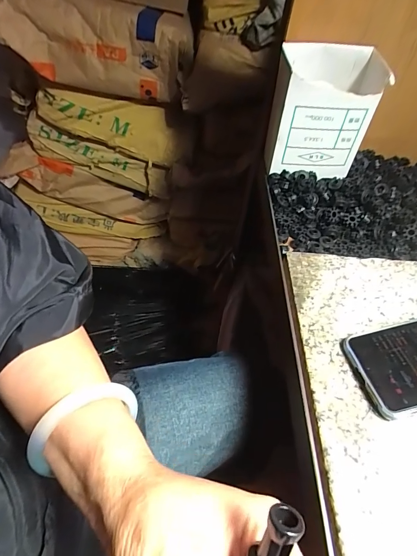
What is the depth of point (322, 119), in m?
0.41
